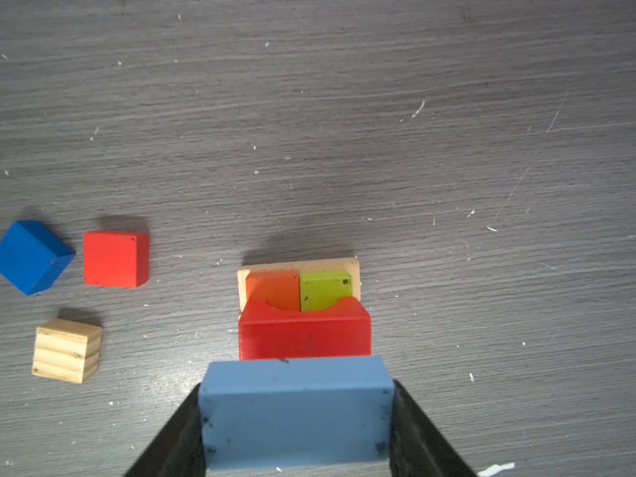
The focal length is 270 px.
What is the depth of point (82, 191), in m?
0.169
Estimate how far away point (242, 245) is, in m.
0.174
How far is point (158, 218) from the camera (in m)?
0.171
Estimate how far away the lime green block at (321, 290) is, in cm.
15.1
